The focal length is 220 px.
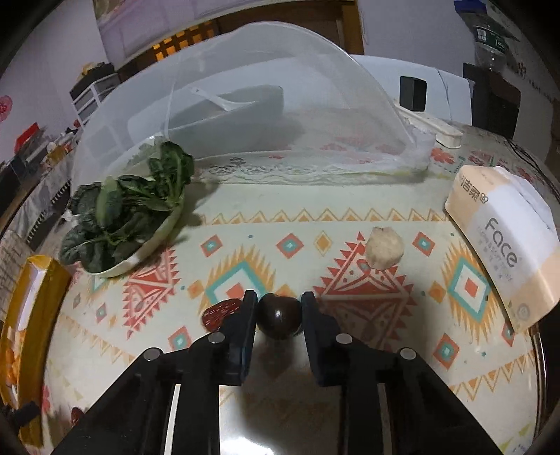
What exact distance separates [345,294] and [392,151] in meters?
0.147

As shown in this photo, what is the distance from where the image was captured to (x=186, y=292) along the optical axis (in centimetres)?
16.0

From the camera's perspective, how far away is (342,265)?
0.499 feet

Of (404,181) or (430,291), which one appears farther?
(404,181)

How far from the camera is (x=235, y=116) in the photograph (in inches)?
7.95

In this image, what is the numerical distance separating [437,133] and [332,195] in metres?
0.248

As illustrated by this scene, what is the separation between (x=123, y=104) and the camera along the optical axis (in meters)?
0.278

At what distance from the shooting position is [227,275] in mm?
164

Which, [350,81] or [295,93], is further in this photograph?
[295,93]

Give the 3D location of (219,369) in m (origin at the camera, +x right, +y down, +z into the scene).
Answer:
(-0.022, 0.048, 0.069)

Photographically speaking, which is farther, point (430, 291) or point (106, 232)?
point (106, 232)

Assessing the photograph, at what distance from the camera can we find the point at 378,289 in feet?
0.439

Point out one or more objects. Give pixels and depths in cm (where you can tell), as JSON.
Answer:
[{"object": "patterned tabletop", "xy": [315, 403], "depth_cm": 9.6}, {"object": "white mesh food cover", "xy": [280, 105]}, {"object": "tissue pack", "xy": [504, 252]}, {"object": "red date", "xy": [219, 313]}, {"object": "dark round fruit", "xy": [280, 316], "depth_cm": 11.2}]

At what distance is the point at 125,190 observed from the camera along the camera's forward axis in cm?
16.5

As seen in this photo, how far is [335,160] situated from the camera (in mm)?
203

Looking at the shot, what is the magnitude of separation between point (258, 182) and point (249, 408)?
0.213 m

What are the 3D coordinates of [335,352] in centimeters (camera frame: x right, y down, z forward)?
(2.3, 4.2, 7.2)

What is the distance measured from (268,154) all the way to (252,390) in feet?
0.715
